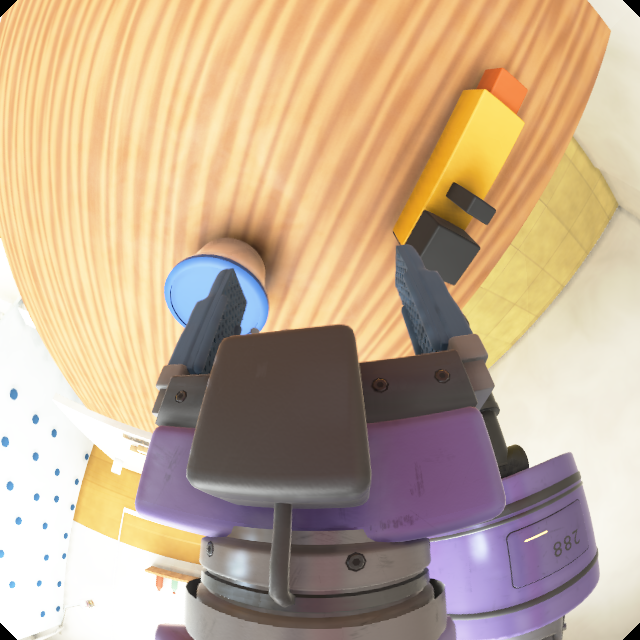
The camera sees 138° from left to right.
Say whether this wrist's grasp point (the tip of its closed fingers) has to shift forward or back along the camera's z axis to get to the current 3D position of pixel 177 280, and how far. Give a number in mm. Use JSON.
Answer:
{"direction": "forward", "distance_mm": 67}

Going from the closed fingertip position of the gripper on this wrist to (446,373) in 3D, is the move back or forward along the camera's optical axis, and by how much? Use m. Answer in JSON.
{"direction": "back", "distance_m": 0.089}

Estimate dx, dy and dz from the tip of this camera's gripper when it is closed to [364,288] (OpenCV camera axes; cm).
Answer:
(5.6, -1.1, 15.9)

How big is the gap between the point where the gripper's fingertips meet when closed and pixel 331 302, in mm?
175

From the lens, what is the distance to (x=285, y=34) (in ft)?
0.417

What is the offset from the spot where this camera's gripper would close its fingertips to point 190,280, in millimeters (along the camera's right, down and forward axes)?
(-117, -10, 67)

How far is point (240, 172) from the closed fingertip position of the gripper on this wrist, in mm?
148

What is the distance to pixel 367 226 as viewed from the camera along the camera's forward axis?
260mm

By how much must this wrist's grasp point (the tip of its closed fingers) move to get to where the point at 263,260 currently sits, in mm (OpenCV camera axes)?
(-61, -40, 131)

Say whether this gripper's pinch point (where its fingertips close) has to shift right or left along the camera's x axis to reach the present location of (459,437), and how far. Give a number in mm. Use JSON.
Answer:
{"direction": "right", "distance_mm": 35}

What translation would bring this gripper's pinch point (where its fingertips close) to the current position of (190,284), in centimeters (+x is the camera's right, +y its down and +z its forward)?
(-11.9, -0.6, 7.0)

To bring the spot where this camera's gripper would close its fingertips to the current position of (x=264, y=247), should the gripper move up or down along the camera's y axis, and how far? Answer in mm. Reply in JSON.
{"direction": "up", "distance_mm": 52}

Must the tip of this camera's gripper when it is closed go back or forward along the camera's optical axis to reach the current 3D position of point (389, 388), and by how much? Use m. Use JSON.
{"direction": "back", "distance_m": 0.089}

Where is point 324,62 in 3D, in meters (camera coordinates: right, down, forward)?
(0.004, -0.216, 0.148)

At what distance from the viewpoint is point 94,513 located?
978mm

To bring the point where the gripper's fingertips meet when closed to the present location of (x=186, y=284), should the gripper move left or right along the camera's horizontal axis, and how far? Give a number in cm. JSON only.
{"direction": "left", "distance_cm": 12.3}

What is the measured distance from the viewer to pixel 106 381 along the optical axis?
1.578ft

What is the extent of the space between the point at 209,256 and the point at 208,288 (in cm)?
3.4

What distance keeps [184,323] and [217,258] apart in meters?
0.094

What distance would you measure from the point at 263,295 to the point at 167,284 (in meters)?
0.096
